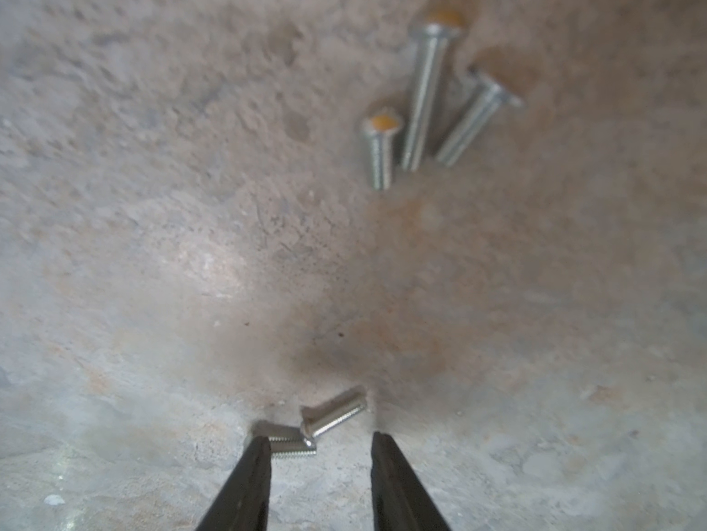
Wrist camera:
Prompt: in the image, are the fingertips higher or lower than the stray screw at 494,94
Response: lower

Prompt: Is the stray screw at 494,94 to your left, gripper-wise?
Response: no

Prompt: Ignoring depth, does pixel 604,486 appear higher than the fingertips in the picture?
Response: no

